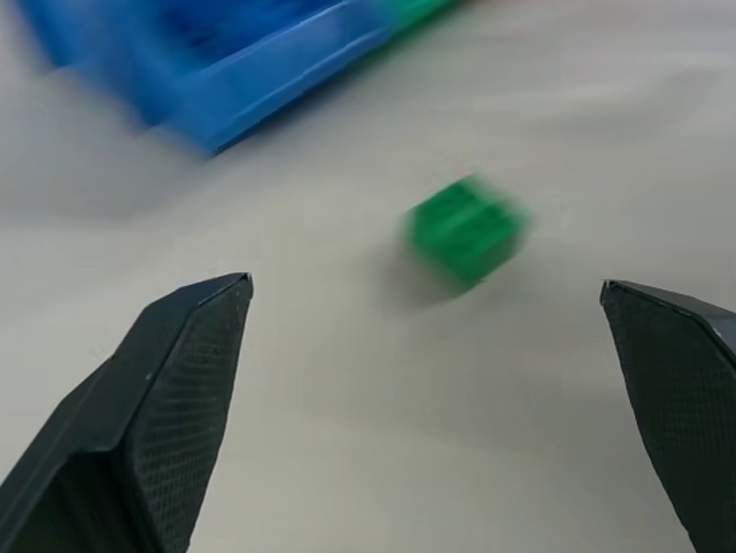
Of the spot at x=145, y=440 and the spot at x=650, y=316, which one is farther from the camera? the spot at x=650, y=316
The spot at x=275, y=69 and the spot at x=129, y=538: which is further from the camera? the spot at x=275, y=69
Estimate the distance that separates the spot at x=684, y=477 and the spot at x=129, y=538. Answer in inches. roughly 2.9 in
